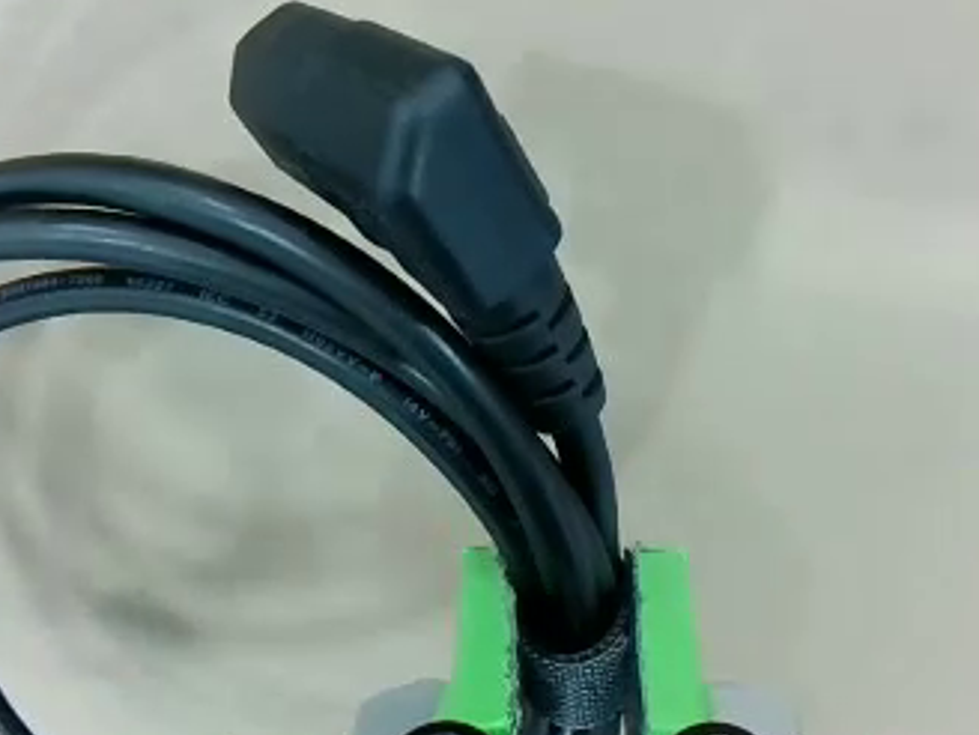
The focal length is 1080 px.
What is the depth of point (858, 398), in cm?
21.4
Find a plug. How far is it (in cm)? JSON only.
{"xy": [374, 118], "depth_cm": 9.8}
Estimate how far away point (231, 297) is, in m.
0.12
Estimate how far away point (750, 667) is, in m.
0.24
